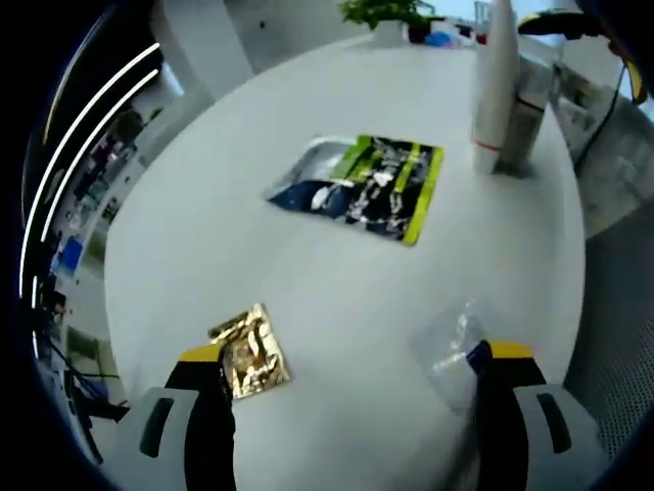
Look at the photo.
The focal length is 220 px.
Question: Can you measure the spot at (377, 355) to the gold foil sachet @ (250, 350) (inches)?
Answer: 3.7 inches

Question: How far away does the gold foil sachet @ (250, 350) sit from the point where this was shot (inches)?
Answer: 5.5 inches

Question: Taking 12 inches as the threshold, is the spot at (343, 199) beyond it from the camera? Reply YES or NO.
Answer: NO

